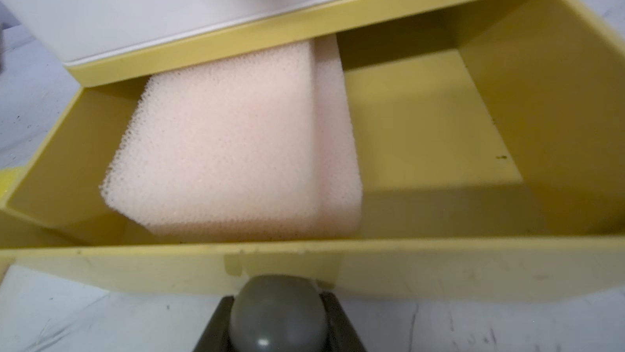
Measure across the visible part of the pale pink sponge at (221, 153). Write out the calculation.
Real size ≈ 8.6 cm
Edges: (106, 173), (353, 132)
Size in pixels = √((353 - 106)² + (173 - 132)²) = 250 px
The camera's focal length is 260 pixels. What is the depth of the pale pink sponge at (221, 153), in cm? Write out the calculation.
Depth = focal length · real size / size in pixels = 260 · 8.6 / 250 = 8.9 cm
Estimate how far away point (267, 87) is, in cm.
9.4
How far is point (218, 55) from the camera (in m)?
0.100
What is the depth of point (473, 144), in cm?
12.5
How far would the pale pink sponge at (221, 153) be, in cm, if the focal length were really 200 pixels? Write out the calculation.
Depth = focal length · real size / size in pixels = 200 · 8.6 / 250 = 6.9 cm
